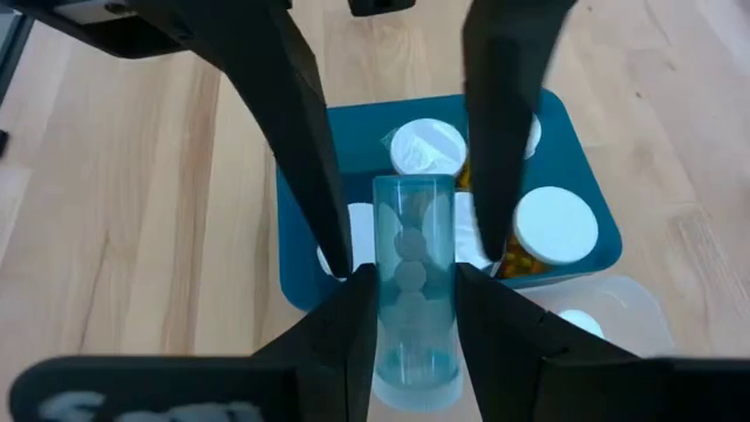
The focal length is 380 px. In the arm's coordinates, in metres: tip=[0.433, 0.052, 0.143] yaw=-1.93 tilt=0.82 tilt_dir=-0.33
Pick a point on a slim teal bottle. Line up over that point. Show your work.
Slim teal bottle: pixel (411, 292)
Spot straight below the gripper: (413, 276)
Error right in the image ≈ -0.001 m
Error up in the image ≈ -0.007 m
Image right, in the arm's axes = (cos(yaw), sin(yaw)) = (cos(-1.93), sin(-1.93)) = (-0.352, -0.936)
Image up, in the arm's axes = (-sin(yaw), cos(yaw)) = (0.936, -0.352)
Move = error right · image right + error up · image up = -0.001 · (-0.352, -0.936) + (-0.007) · (0.936, -0.352) = (-0.006, 0.003) m
Goal = tip + move = (0.433, 0.052) + (-0.006, 0.003) = (0.427, 0.055) m
Length of the move = √((-0.006)² + 0.003²) = 0.007 m
Lined up to begin with (within 0.02 m)? 0.007 < 0.02, so yes
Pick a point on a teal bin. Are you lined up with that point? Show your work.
Teal bin: pixel (302, 264)
Spot straight below the gripper: (413, 276)
Error right in the image ≈ -0.053 m
Error up in the image ≈ 0.033 m
Image right, in the arm's axes = (cos(yaw), sin(yaw)) = (cos(-1.93), sin(-1.93)) = (-0.352, -0.936)
Image up, in the arm's axes = (-sin(yaw), cos(yaw)) = (0.936, -0.352)
Move = error right · image right + error up · image up = -0.053 · (-0.352, -0.936) + 0.033 · (0.936, -0.352) = (0.050, 0.038) m
Goal = tip + move = (0.433, 0.052) + (0.050, 0.038) = (0.483, 0.090) m
Length of the move = √(0.050² + 0.038²) = 0.063 m
Lined up (within 0.02 m)? 0.063 ≥ 0.02, so no
